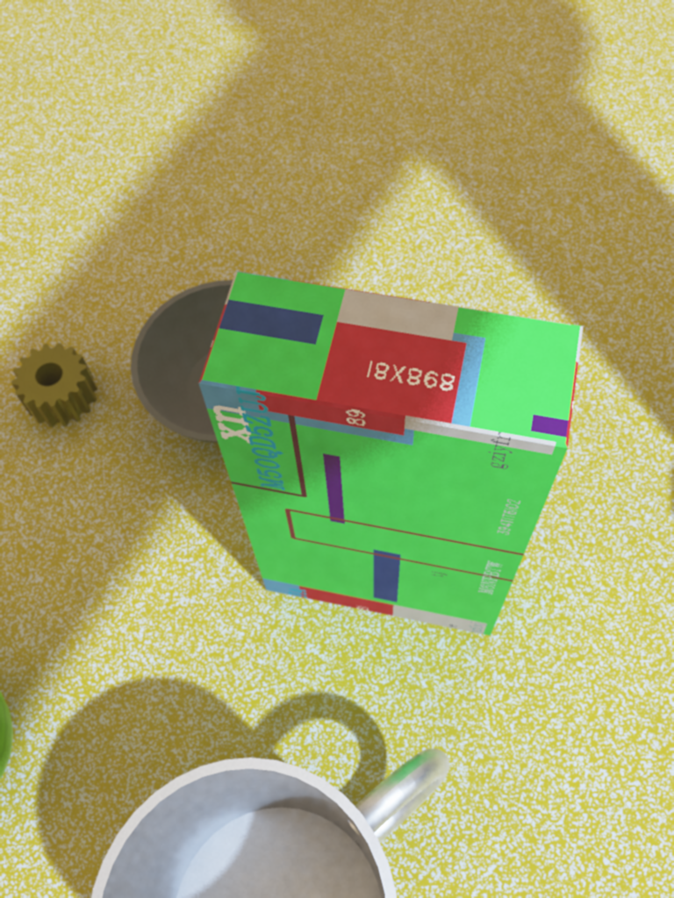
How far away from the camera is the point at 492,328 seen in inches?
10.12

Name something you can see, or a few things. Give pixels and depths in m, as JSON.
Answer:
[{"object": "box", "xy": [388, 443], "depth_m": 0.260}, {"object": "gear", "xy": [44, 381], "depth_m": 0.455}]

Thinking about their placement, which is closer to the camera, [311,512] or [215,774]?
[215,774]

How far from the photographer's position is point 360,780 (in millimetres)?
376

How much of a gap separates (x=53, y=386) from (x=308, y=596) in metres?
0.157

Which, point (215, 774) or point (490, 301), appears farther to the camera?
point (490, 301)

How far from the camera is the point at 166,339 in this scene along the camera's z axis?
0.454 metres

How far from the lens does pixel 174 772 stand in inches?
14.98

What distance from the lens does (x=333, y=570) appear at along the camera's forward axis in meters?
0.368

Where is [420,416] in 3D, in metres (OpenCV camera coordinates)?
(0.022, -0.008, 0.245)

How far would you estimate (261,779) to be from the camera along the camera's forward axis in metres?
0.294

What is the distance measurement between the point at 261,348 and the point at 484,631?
0.194 m

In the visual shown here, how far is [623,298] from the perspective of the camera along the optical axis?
0.477 metres

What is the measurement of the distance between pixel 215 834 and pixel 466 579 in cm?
14.2

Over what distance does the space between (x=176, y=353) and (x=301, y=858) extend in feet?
0.775

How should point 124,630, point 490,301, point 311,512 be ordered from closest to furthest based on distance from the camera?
point 311,512
point 124,630
point 490,301

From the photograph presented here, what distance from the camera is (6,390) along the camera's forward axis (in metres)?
0.465

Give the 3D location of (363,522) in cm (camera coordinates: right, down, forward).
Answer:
(0.9, 2.5, 31.6)
